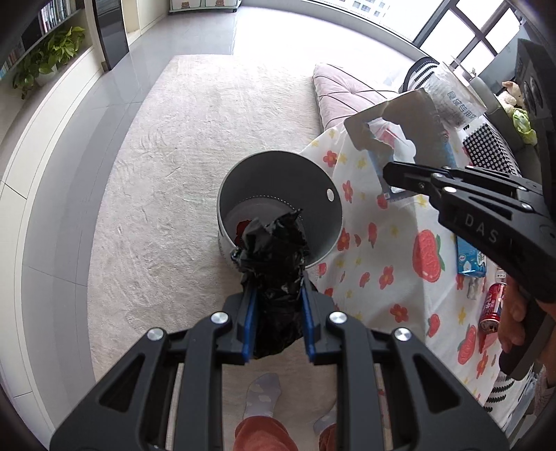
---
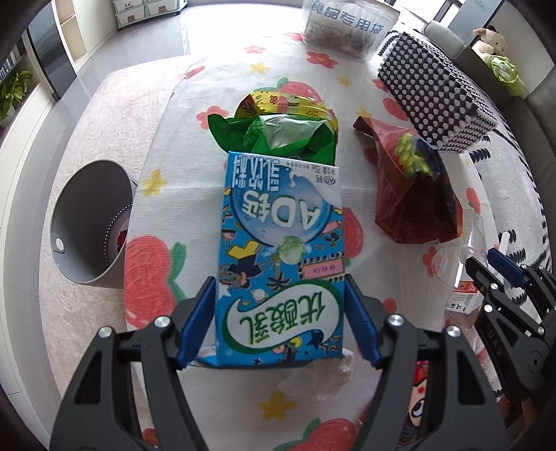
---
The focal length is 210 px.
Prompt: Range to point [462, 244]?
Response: ~21 centimetres

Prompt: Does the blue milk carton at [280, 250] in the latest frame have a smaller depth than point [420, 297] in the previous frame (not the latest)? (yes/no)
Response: Yes

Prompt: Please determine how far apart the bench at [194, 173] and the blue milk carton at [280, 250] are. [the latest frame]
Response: ~12 centimetres

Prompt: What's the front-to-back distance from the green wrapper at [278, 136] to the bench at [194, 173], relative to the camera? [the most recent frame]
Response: ~4 centimetres

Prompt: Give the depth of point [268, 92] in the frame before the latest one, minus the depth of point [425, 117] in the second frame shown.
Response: 59 centimetres

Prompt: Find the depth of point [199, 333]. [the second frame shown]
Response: ~8 centimetres

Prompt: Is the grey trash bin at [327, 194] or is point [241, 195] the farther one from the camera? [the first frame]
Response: Point [241, 195]

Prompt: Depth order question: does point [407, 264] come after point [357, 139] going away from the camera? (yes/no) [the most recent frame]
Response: No

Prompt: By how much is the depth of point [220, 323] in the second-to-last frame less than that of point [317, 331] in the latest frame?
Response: 2 centimetres

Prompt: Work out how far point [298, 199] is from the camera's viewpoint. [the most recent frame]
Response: ~11 centimetres

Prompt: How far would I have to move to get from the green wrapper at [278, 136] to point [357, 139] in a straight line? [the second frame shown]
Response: ~13 centimetres

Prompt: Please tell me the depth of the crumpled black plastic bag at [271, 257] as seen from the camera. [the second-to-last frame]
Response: ~10 centimetres

